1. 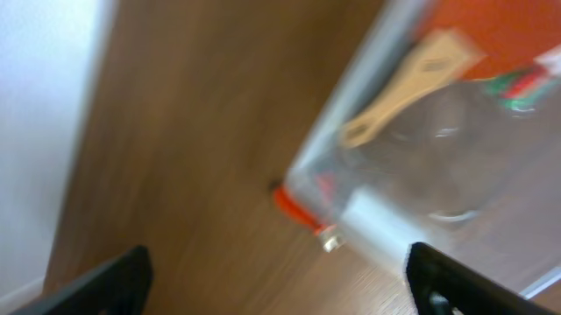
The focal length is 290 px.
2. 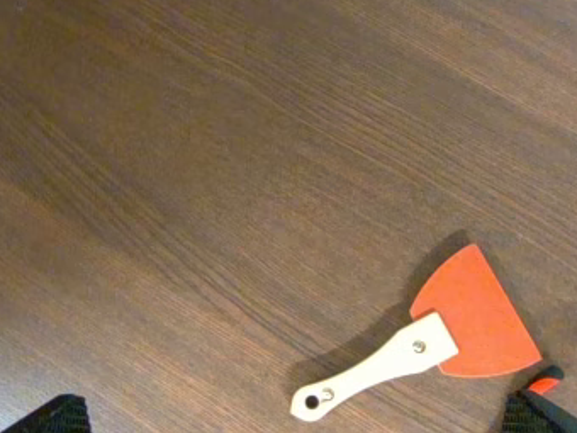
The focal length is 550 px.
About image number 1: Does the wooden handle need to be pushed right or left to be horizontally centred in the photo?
left
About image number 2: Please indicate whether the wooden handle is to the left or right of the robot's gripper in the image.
right
